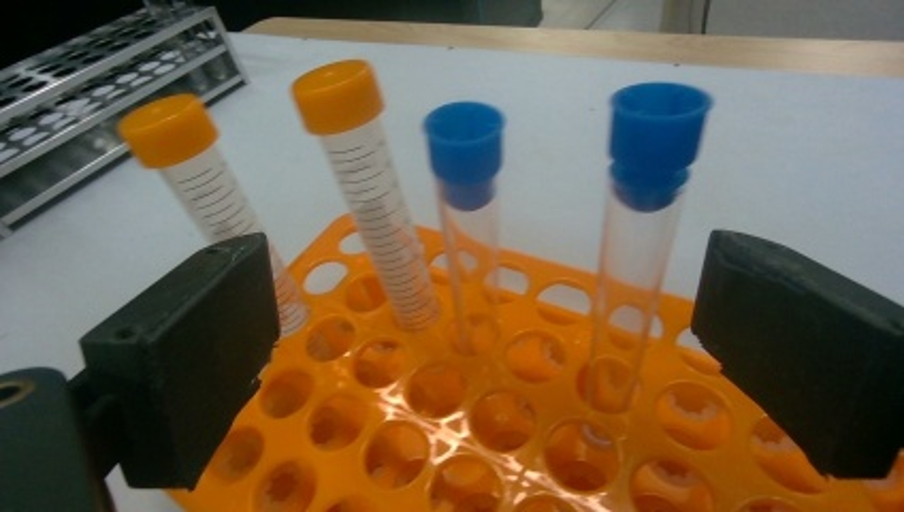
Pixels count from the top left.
Does the blue-capped tube at <659, 112> have to move left or right to be centred horizontally in the picture? -> Left
Seen from the wrist camera, is moving the blue cap at <463, 126> toward the metal rack at <148, 58> a move to the right or to the left? -> Left
Measured from the camera, is the metal rack at <148, 58> closer or farther than the blue cap at <463, 126>? -> Farther
Estimate the width of the blue cap at <463, 126>: is it above 30 millimeters? Yes or no? -> No
The blue-capped tube at <659, 112> is the target. Which way does the orange-capped tube at <337, 97> have to move in the image to reach it, right or left? -> Right
